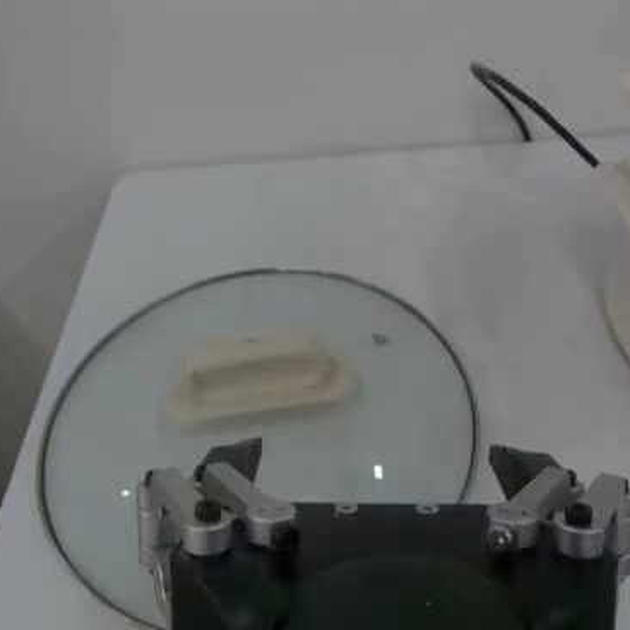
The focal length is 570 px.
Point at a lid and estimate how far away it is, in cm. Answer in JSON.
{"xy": [257, 403], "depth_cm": 33.8}
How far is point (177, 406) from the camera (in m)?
0.340
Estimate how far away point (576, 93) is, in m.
0.604
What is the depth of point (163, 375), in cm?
38.7
